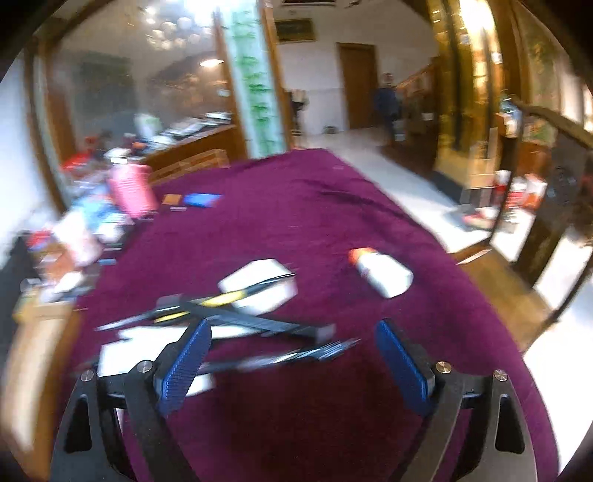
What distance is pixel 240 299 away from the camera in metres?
0.20

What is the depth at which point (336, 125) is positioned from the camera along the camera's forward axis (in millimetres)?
4078

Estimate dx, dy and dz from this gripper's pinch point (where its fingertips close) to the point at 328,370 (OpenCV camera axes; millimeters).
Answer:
(27, 55, 33)

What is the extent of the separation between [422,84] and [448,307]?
3684mm

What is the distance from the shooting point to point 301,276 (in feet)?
0.82

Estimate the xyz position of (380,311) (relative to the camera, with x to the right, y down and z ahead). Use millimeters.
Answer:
(82, 52, 196)

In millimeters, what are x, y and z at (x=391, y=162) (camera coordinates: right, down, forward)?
(1248, -1183, 2529)

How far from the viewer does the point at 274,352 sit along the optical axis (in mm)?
183

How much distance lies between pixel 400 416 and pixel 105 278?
18.21 inches

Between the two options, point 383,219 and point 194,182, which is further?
point 194,182

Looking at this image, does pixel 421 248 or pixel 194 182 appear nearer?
pixel 421 248

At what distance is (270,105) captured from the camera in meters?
1.11

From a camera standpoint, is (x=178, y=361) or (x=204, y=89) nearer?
(x=178, y=361)

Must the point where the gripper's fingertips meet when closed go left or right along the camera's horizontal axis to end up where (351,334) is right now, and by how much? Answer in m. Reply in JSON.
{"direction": "right", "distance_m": 0.050}

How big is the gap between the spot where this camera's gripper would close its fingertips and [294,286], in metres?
0.11

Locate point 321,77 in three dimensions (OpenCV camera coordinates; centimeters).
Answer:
(55.8, -341.8, 337.7)

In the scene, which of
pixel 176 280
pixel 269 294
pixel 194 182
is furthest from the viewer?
pixel 194 182

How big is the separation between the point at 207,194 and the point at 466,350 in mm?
497

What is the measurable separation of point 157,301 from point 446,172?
223.4 cm

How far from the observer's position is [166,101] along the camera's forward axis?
3.109ft

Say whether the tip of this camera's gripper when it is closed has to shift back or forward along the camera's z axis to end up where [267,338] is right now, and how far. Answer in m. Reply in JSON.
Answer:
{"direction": "forward", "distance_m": 0.065}

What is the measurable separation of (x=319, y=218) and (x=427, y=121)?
131.00 inches

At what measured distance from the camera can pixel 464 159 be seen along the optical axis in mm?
1347

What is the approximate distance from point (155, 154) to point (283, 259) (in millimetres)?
1137

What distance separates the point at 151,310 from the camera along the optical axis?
0.24m

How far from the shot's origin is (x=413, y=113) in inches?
97.67

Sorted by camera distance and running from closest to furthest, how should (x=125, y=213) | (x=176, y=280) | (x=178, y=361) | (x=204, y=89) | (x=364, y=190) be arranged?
(x=178, y=361)
(x=176, y=280)
(x=364, y=190)
(x=125, y=213)
(x=204, y=89)
